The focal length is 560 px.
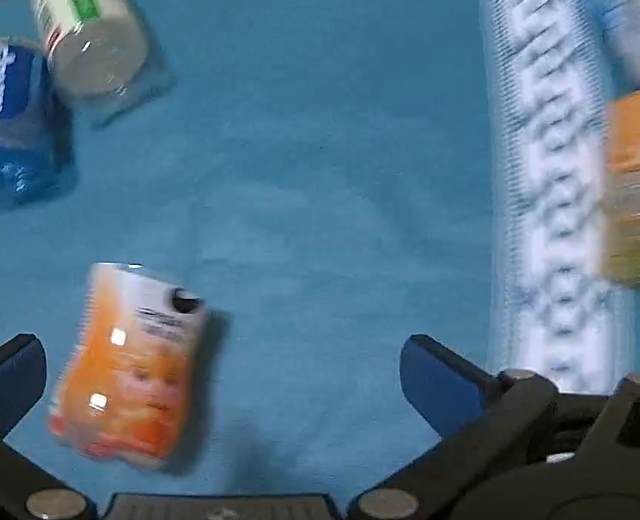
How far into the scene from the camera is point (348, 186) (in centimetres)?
29.7

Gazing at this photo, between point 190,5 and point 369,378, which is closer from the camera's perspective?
point 369,378

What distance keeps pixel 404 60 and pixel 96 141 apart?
0.638ft

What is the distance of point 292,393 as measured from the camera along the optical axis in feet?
0.882

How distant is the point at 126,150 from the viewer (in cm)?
32.1

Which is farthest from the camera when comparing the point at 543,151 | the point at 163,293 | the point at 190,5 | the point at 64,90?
the point at 190,5

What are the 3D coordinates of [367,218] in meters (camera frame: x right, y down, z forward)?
(0.025, -0.021, 0.290)

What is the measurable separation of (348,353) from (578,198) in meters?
0.145

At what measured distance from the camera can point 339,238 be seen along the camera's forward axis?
290mm

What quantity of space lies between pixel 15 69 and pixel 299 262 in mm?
202

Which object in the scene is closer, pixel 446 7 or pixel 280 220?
pixel 280 220

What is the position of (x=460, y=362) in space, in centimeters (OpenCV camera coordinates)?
(3.1, 2.2, 11.8)

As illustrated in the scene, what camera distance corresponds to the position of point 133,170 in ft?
1.036

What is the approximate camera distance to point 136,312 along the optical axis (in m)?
0.227

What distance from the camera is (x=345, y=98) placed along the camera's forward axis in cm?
31.3

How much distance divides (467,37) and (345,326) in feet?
0.611

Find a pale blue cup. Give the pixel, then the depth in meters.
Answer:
[636,7], 0.252 meters

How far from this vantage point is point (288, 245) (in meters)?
0.292
